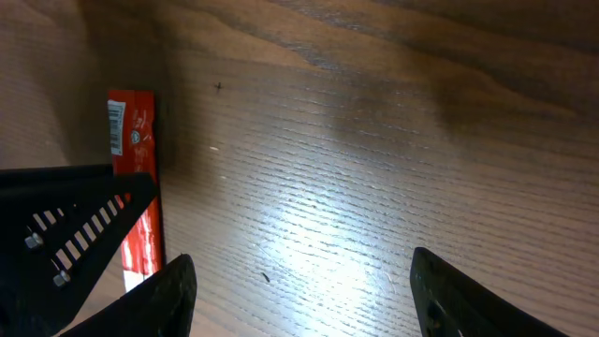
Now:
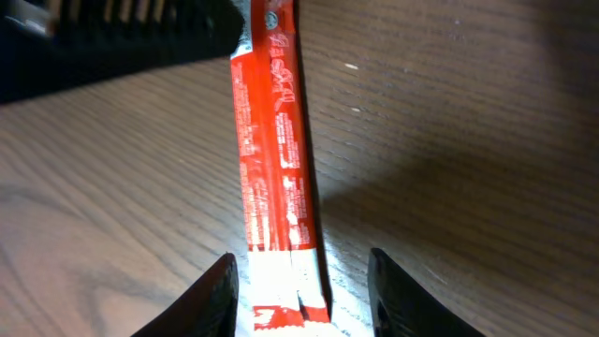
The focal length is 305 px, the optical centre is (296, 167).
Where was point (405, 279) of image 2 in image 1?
on the gripper
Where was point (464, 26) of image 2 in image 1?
[273, 118]
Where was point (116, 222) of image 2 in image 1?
hidden
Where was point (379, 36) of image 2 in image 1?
[225, 127]
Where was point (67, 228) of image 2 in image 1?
hidden
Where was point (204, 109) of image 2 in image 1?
hidden
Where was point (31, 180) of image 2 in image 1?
hidden
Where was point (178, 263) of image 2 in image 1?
hidden
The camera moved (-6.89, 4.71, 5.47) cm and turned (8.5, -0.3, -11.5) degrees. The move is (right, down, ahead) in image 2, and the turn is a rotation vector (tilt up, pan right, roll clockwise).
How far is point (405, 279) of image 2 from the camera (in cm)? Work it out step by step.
Match in image 1: it moves with the camera, so can't triangulate
Depth ~ 7.3 cm
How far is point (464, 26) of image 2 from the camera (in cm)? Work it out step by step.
Match in image 1: (273, 118)
Lens distortion: small
Corrected for the turn = (273, 118) rotated by (-8.5, 0.3, 11.5) degrees = (280, 160)
Shift in x = 280 - 464 = -184 px
Pixels from centre = 280 - 296 = -16 px
Depth = (focal length * move right - pixels from centre * move ahead) / shift = (305 * (-6.89) - (-16) * 5.47) / (-184) = (-2101.45 - (-87.52)) / (-184) = -2013.93 / (-184) = 10.9 cm
